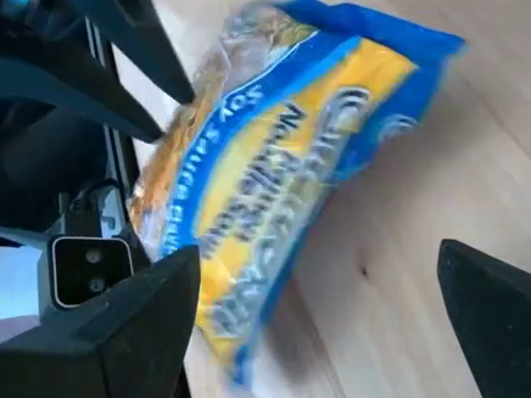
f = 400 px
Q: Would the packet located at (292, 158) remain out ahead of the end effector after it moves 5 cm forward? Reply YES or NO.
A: NO
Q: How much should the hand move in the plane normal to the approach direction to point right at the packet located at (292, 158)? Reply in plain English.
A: Approximately 0.6 cm left and 2.2 cm up.
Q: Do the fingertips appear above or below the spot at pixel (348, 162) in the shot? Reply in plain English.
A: The fingertips appear below the spot at pixel (348, 162) in the shot.
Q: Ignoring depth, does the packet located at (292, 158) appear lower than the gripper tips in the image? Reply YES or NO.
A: NO.
